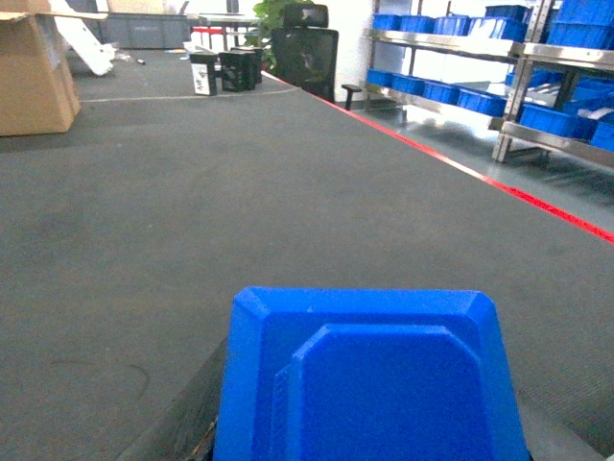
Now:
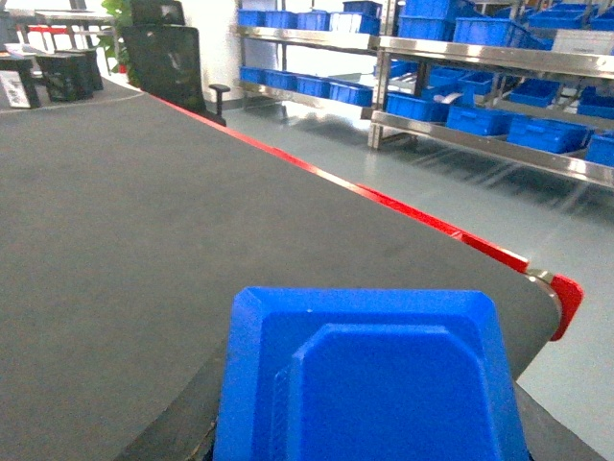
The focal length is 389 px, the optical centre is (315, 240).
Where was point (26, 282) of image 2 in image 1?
[238, 229]
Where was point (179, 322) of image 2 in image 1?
[365, 277]
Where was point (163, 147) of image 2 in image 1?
[322, 136]
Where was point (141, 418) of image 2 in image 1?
hidden
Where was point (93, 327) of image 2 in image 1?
[296, 269]
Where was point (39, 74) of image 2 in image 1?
[219, 67]
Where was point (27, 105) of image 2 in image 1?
[208, 92]
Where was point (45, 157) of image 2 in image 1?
[228, 135]
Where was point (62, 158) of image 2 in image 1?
[242, 138]
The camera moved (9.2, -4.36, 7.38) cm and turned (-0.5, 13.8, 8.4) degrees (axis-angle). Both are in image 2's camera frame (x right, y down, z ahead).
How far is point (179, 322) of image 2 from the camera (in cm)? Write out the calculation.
In image 1: (365, 277)
Lens distortion: small
With the camera's turn undone = (365, 277) rotated by (0.5, -13.8, -8.4) degrees = (276, 273)
Shift in x = 276 - 179 = 97 px
Pixels from centre = 276 - 315 = -39 px
Depth = (focal length * move right - pixels from centre * move ahead) / shift = (389 * 9.2 - (-39) * 7.38) / 97 = (3578.8 - (-287.82)) / 97 = 3866.62 / 97 = 39.9 cm
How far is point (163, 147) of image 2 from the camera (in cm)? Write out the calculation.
In image 1: (322, 136)
Lens distortion: small
With the camera's turn undone = (322, 136) rotated by (0.5, -13.8, -8.4) degrees = (211, 136)
Shift in x = 211 - 163 = 48 px
Pixels from centre = 211 - 315 = -104 px
Depth = (focal length * move right - pixels from centre * move ahead) / shift = (389 * 9.2 - (-104) * 7.38) / 48 = (3578.8 - (-767.52)) / 48 = 4346.32 / 48 = 90.5 cm
